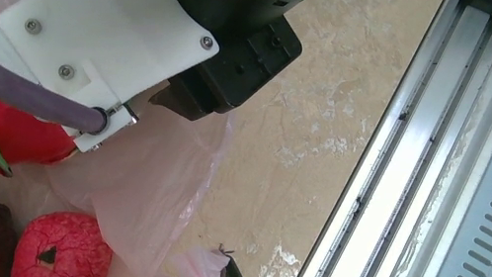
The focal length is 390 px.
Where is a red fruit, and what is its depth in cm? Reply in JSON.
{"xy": [60, 255], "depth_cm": 25.5}
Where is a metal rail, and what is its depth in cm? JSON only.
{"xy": [408, 183], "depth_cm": 31.3}
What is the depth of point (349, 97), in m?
0.33
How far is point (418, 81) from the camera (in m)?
0.33
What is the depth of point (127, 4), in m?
0.15
